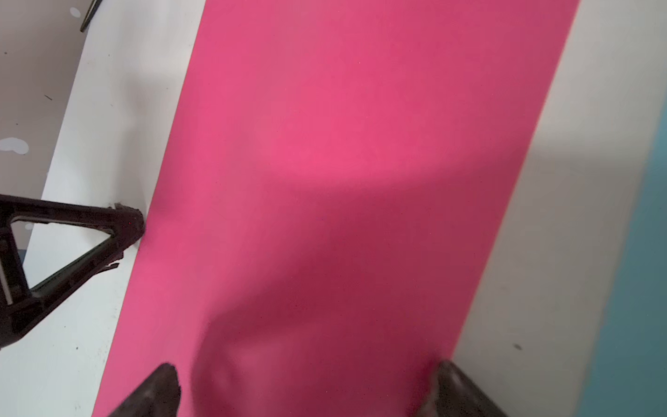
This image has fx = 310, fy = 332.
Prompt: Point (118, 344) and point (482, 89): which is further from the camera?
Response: point (118, 344)

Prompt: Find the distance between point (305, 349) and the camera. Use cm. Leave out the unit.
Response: 11.9

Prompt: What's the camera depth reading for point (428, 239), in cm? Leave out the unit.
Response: 10.5

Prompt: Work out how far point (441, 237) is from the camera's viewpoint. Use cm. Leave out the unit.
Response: 10.4

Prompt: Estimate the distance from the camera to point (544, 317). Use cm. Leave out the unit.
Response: 9.1

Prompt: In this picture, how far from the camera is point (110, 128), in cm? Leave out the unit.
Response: 23.2

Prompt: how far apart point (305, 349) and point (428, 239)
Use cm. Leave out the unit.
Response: 5.9

